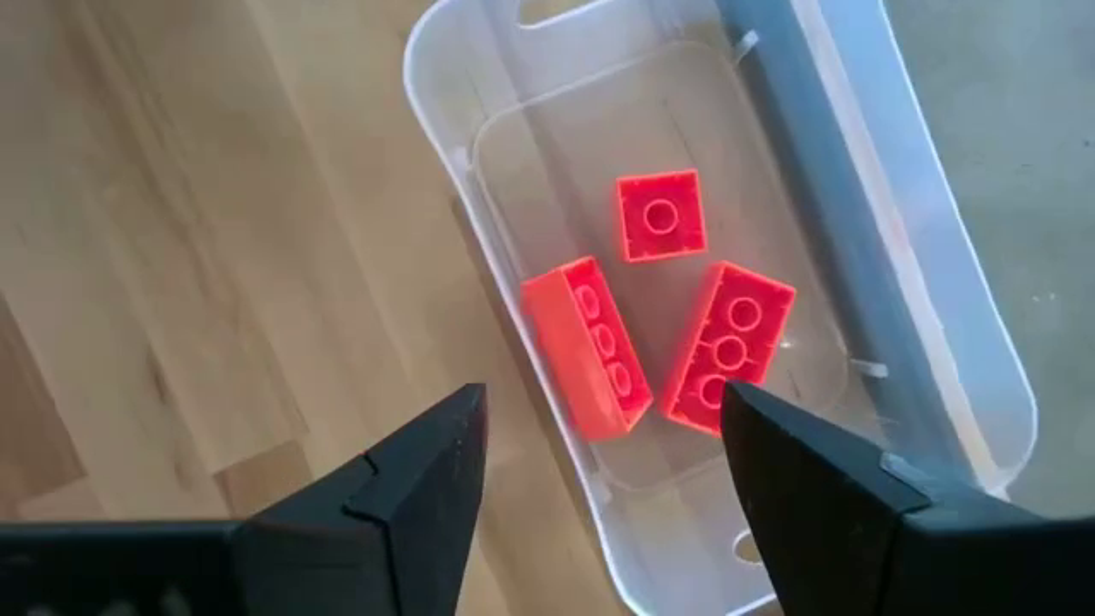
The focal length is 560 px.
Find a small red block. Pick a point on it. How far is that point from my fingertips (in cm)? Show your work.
Where the fingertips would meet: pixel (612, 405), depth ~ 10.9 cm
Small red block: pixel (743, 308), depth ~ 22.2 cm
Forward = object depth - fingertip depth = 22.2 - 10.9 = 11.3 cm
Right of the fingertips ~ 6.3 cm
Down from the fingertips ~ -1.9 cm
Total distance = sqrt(forward**2 + right**2 + down**2) = sqrt(11.3**2 + 6.3**2 + (-1.9)**2) = 13.1 cm
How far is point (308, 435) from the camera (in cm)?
23.2
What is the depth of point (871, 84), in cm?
23.7
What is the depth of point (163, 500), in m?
0.23
